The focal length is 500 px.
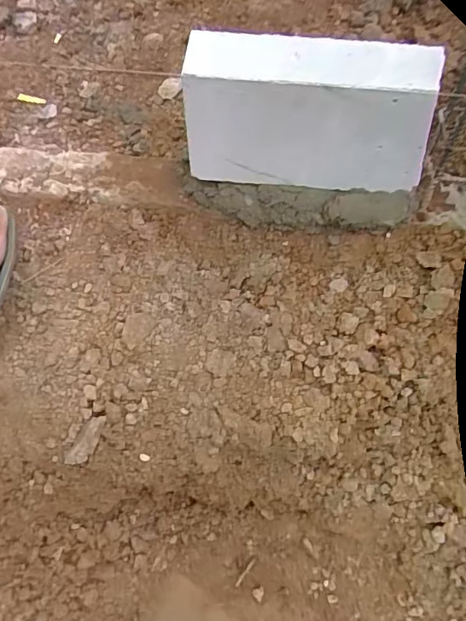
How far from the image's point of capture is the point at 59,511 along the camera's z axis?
0.779 m

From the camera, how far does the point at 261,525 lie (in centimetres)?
82.7

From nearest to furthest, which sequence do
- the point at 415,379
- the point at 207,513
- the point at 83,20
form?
the point at 415,379
the point at 207,513
the point at 83,20

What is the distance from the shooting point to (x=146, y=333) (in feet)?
2.605

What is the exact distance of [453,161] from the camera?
0.908 m

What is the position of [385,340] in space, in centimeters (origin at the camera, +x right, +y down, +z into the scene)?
(23.2, 4.6, 75.5)

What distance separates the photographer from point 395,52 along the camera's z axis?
646 millimetres

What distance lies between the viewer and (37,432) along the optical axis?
76.3 cm

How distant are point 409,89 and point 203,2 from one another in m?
0.686

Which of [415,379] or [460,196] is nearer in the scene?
[415,379]

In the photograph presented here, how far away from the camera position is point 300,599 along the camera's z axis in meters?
0.795

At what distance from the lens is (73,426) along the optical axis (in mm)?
752

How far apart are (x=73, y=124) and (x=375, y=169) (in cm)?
57.3

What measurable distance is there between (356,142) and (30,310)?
576mm

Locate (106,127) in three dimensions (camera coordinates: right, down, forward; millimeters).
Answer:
(-242, -349, 947)

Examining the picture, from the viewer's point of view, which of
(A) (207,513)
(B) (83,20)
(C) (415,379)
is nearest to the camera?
(C) (415,379)

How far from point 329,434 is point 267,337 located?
0.176 metres

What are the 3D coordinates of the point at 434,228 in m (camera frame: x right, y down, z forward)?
(0.327, -0.134, 0.806)

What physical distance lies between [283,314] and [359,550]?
0.402m

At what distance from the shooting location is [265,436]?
0.737 m

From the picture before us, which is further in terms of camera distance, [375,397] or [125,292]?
[125,292]

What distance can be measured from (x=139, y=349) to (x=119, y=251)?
183 mm

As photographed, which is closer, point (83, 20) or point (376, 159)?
point (376, 159)
